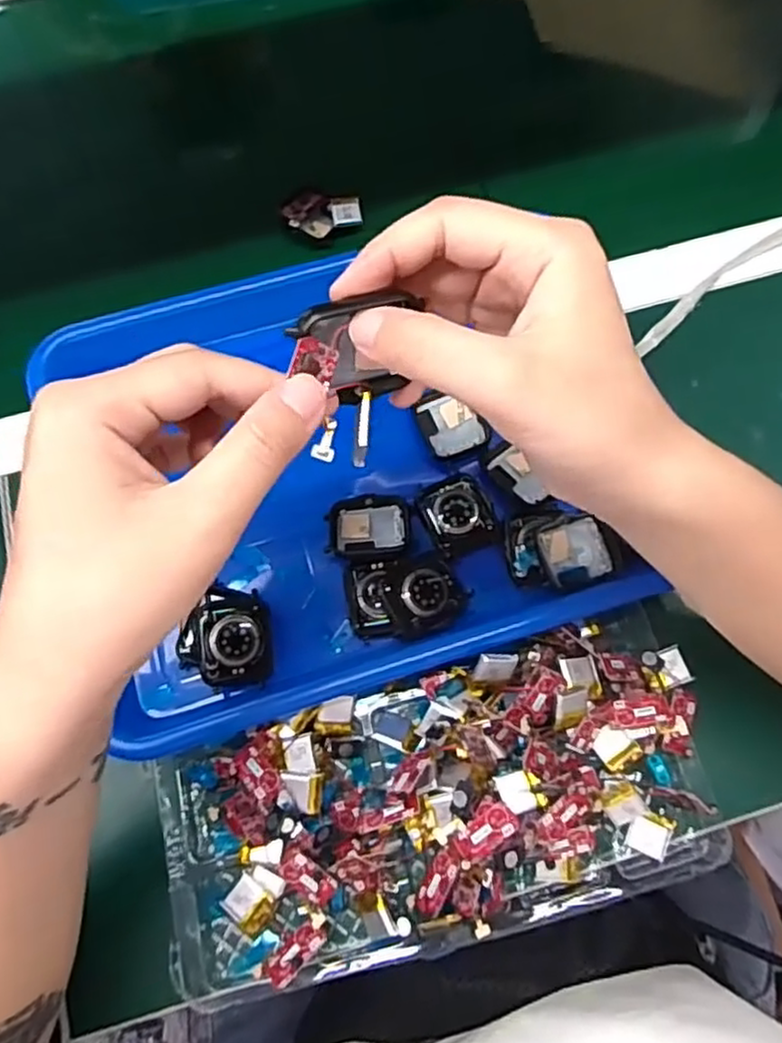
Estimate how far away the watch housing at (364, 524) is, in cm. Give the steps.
Endpoints: (328, 528), (411, 528)
Physical span ≈ 4.4 cm
Span in pixels = 411 - 328 = 83 px
Focal length ≈ 700 px
Distance from the camera = focal length · physical span / span in pixels = 700 · 4.4 / 83 = 37.1 cm
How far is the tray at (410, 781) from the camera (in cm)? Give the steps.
Endpoints: (167, 875), (696, 716)
Physical span ≈ 26.4 cm
Span in pixels = √((696 - 167)² + (875 - 716)²) = 552 px
Distance from the camera = focal length · physical span / span in pixels = 700 · 26.4 / 552 = 33.5 cm
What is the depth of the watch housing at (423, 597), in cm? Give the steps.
Endpoints: (383, 608), (458, 579)
Physical span ≈ 4.1 cm
Span in pixels = √((458 - 383)² + (608 - 579)²) = 80 px
Distance from the camera = focal length · physical span / span in pixels = 700 · 4.1 / 80 = 35.9 cm
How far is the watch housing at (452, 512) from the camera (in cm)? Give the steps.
Endpoints: (442, 483), (471, 551)
Physical span ≈ 4.0 cm
Span in pixels = √((471 - 442)² + (551 - 483)²) = 74 px
Distance from the camera = focal length · physical span / span in pixels = 700 · 4.0 / 74 = 37.8 cm
